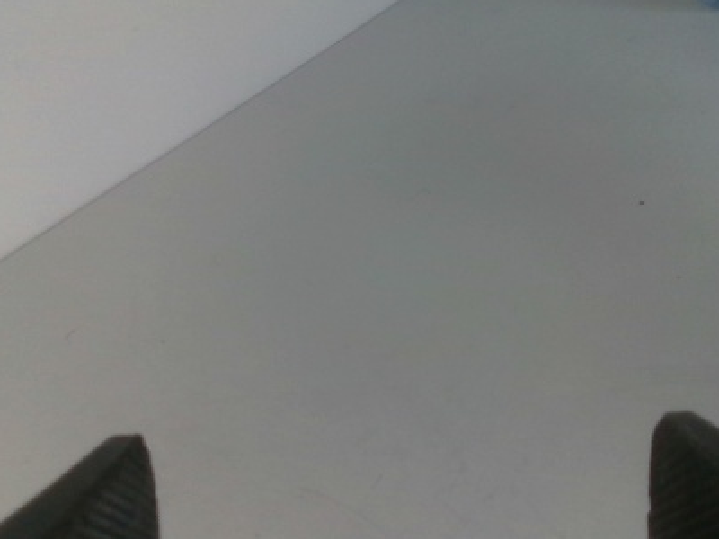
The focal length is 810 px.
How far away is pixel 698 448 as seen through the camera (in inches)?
4.00

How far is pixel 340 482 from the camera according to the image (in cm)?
46.3

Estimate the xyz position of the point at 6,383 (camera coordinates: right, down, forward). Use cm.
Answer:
(-24.5, 7.9, 57.7)

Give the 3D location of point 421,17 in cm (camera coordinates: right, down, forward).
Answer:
(5.8, -23.6, 76.1)

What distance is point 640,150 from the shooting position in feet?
1.906

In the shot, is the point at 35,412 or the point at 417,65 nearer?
the point at 35,412

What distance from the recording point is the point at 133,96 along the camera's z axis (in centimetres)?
65.6

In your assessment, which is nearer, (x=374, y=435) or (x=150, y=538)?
(x=150, y=538)

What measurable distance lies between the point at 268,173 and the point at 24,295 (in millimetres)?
209

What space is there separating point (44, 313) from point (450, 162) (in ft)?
1.064

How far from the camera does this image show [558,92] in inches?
25.34

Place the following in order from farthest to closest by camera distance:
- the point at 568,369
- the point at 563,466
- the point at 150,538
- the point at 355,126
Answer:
1. the point at 355,126
2. the point at 568,369
3. the point at 563,466
4. the point at 150,538

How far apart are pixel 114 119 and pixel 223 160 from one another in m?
0.091

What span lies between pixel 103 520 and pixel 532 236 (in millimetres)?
479

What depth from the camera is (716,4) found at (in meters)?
0.663

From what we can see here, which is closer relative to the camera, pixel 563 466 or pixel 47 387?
pixel 563 466

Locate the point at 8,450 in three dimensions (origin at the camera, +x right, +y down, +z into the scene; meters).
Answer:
(-0.227, 0.117, 0.538)

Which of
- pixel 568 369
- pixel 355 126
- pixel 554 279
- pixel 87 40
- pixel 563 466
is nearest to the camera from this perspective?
pixel 563 466

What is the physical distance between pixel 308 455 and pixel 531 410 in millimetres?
133

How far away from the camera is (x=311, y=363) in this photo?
0.524 meters

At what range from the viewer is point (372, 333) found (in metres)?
0.529

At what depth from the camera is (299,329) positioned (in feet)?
1.788

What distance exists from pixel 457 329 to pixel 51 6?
0.360 meters
